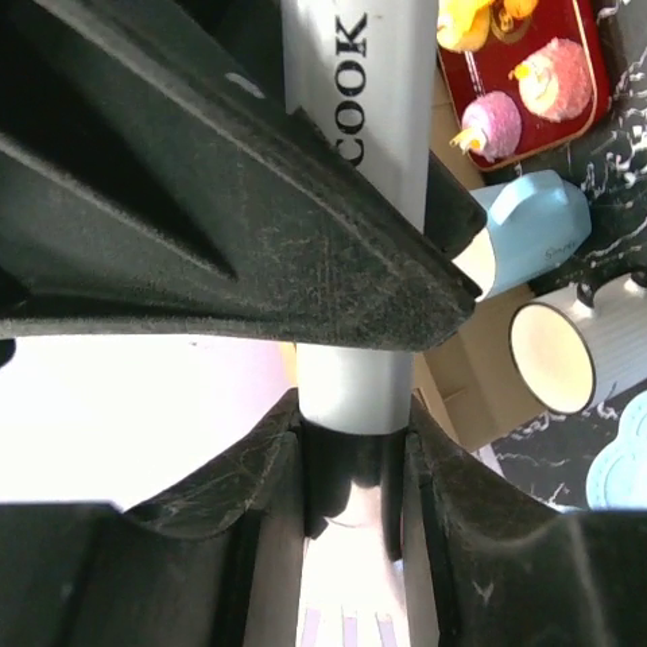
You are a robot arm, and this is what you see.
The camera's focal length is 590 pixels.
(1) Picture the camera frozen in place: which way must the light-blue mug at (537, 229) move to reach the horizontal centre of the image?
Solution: left
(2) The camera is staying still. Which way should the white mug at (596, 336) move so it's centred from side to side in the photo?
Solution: left
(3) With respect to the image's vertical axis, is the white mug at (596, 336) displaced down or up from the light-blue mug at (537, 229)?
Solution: down
